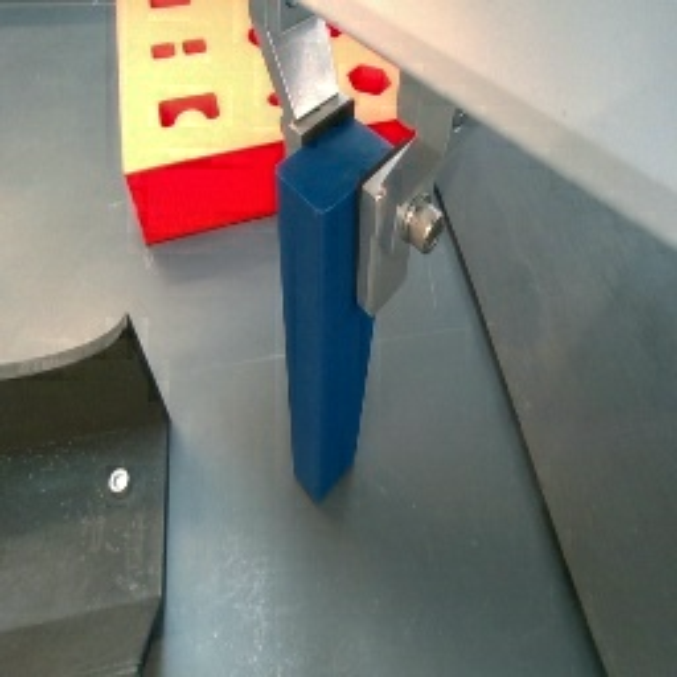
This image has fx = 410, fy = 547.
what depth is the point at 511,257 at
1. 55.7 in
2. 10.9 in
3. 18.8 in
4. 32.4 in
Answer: 2.
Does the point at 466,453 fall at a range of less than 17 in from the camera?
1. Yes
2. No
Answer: 1.
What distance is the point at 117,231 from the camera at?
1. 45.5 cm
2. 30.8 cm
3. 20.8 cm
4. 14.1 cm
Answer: 2.
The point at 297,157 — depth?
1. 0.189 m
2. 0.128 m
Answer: 2.
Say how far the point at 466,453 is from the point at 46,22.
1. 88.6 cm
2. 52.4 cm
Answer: 2.
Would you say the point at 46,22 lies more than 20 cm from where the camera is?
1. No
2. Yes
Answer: 2.
